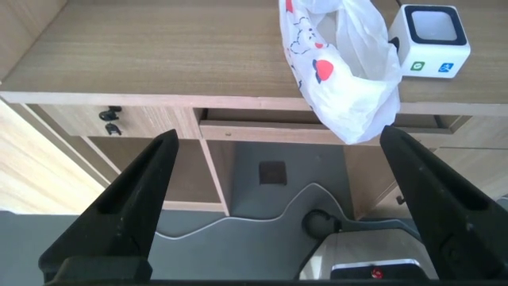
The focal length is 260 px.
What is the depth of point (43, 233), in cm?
101.3
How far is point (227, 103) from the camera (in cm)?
42.9
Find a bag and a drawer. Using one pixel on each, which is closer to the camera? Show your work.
Bag: at (357, 107), depth: about 32.6 cm
Drawer: at (144, 121), depth: about 50.5 cm
Comparison: 32.6 < 50.5
Answer: bag
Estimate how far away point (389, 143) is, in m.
0.125
